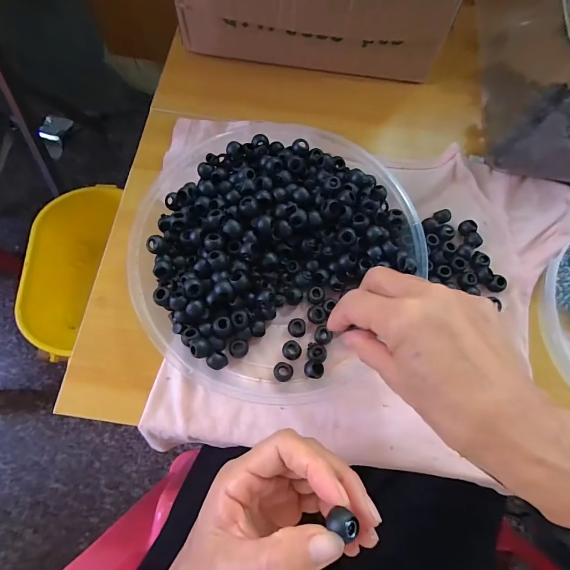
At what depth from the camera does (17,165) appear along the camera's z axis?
3.201 feet

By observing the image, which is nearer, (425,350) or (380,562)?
(425,350)

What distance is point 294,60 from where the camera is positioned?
1.189 feet

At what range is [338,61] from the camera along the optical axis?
0.355 m

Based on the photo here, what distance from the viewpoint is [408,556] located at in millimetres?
351

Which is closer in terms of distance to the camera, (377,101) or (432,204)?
(432,204)

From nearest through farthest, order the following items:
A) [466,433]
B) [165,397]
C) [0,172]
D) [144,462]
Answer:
[466,433]
[165,397]
[144,462]
[0,172]

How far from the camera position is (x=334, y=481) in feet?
0.579

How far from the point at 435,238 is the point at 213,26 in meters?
0.299

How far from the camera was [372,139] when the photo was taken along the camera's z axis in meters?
0.357

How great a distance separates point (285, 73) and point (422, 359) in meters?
0.341

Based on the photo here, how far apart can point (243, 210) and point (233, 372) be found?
0.132 m

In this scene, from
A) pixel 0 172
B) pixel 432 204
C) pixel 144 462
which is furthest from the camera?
pixel 0 172

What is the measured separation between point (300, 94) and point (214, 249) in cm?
21.6

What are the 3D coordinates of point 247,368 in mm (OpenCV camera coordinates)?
(-31, 68, 280)

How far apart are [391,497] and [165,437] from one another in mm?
255

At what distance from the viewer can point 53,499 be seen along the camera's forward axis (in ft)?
2.315

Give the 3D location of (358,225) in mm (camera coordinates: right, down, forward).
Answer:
(61, -50, 284)

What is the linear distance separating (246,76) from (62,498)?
2.808ft

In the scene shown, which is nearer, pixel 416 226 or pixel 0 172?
pixel 416 226

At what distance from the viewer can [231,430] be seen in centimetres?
26.8

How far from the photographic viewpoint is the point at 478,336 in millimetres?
180

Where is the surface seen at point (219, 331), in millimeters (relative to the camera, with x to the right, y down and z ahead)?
(-51, 37, 269)
